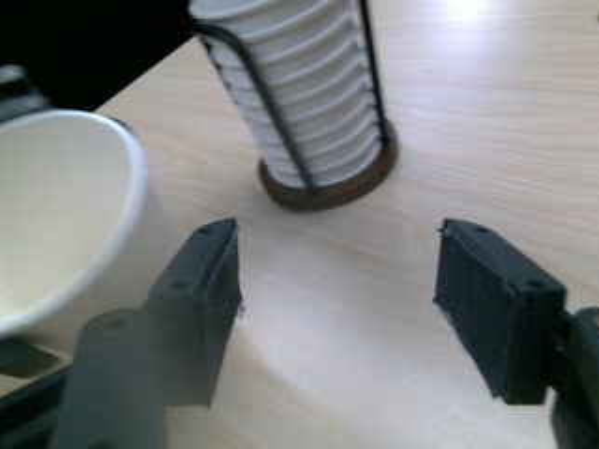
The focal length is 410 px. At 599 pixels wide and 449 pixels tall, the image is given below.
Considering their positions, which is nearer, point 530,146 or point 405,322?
point 405,322

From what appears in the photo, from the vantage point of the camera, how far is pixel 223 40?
0.668ft

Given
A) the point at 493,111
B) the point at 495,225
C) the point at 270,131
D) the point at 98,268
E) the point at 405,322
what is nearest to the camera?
the point at 98,268

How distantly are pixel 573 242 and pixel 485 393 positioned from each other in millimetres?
93

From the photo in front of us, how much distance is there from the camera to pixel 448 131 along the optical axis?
11.42 inches

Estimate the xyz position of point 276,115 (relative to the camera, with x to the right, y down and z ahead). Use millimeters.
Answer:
(-13, -62, 232)

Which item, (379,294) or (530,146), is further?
(530,146)

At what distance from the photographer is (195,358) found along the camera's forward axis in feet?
0.238

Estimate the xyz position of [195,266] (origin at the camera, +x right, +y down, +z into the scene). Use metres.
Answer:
(-0.020, 0.008, 0.079)

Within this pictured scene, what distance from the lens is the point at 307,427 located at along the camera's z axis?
7.30 inches

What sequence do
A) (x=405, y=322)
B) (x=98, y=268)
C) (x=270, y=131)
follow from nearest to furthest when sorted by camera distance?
(x=98, y=268), (x=405, y=322), (x=270, y=131)

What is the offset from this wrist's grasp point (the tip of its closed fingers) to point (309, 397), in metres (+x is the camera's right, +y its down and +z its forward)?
(-0.005, 0.076, 0.082)

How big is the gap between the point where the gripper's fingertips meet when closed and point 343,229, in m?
0.149

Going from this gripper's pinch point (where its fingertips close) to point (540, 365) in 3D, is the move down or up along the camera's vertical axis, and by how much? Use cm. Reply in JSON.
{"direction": "down", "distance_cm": 2.0}

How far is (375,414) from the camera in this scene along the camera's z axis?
18.0cm

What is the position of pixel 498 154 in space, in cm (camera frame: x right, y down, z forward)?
(12.9, -4.5, 26.1)

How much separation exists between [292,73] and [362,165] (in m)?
0.081

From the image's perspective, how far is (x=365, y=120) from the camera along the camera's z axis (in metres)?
0.260

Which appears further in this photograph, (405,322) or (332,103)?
(332,103)

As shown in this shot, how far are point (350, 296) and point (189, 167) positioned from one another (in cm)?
21.5

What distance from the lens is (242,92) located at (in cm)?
24.2

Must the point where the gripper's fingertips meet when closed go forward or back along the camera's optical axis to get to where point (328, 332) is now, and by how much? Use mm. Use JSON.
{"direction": "forward", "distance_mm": 102}

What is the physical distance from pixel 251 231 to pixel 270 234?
0.016 metres

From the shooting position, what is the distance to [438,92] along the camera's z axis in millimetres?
326

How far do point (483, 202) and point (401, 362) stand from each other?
0.109 metres

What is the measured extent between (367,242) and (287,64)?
0.366 ft

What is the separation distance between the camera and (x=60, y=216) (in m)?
0.175
